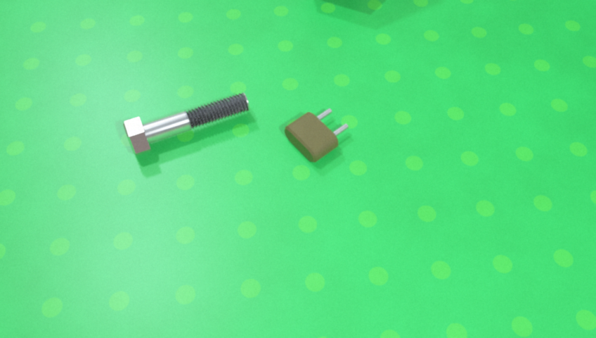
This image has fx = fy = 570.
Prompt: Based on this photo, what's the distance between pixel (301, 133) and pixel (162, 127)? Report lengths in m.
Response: ~0.102 m.

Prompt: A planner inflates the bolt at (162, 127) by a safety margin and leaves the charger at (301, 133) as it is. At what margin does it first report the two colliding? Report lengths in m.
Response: ~0.032 m.

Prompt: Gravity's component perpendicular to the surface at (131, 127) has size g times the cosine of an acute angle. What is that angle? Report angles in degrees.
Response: ~1 degree.

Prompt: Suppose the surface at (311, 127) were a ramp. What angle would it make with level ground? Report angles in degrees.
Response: ~0 degrees.

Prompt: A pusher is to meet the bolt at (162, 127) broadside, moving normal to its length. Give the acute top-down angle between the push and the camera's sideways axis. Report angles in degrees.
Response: ~66 degrees.

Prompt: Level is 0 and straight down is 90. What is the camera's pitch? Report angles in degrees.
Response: ~58 degrees.

